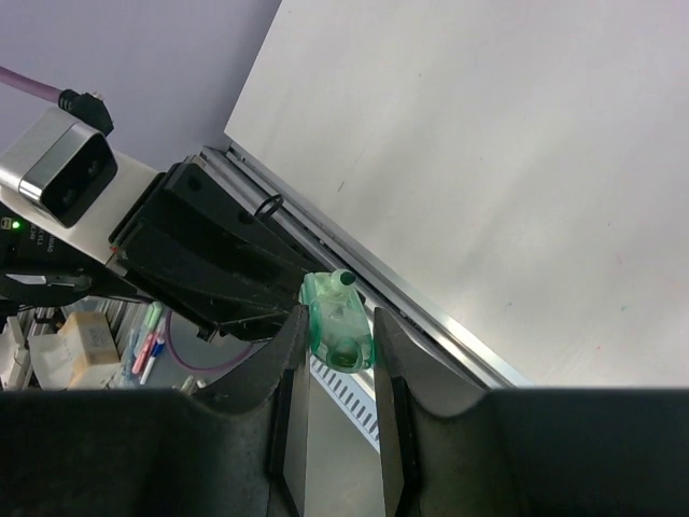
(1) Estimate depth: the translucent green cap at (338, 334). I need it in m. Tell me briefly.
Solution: The distance from the camera to the translucent green cap at (338, 334) is 0.14 metres.
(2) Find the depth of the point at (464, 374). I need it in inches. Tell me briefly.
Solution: Seen from the camera, the point at (464, 374) lies at a depth of 16 inches.
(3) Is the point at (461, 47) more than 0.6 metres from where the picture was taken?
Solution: No.
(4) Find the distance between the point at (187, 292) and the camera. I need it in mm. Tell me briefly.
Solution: The point at (187, 292) lies at roughly 238 millimetres from the camera.
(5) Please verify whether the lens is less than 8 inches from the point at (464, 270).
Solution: No.
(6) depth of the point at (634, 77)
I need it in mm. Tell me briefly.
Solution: Seen from the camera, the point at (634, 77) lies at a depth of 346 millimetres.
